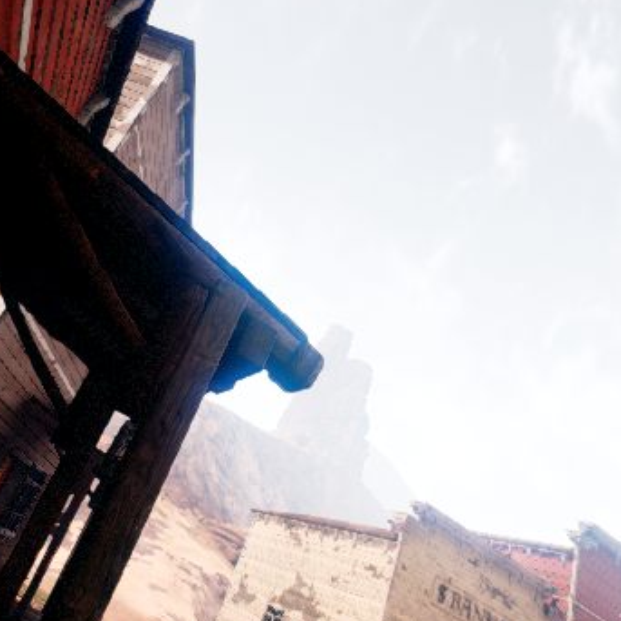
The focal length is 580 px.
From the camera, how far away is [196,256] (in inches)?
96.8

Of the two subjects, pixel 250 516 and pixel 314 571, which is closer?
pixel 314 571

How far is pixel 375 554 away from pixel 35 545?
888 inches

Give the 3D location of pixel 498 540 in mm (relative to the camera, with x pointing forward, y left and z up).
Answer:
(34172, -9789, -12269)

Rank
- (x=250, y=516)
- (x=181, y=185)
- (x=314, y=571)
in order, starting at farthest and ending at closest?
(x=250, y=516) > (x=314, y=571) > (x=181, y=185)

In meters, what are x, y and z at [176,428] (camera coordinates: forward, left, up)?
(2.23, 0.53, -0.45)

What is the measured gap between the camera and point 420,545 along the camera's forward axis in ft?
80.5

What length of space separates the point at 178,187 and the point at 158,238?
13041mm

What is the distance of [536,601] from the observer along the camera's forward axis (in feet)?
92.8

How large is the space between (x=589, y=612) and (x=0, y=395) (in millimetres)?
30940

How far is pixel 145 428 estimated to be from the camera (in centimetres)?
218

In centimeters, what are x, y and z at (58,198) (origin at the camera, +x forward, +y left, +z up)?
(225, 105, 47)

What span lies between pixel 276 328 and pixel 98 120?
234 inches

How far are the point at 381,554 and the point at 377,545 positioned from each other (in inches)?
16.9

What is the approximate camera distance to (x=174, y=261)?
2.41 m

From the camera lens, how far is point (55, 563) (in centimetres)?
3399

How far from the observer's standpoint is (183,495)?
2363 inches

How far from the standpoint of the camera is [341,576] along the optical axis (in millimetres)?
25045

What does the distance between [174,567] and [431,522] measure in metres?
23.4

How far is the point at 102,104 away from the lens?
6.79 meters

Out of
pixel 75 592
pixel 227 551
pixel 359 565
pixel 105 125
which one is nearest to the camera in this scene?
pixel 75 592

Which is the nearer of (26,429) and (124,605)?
(26,429)

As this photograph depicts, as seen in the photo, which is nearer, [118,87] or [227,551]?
[118,87]
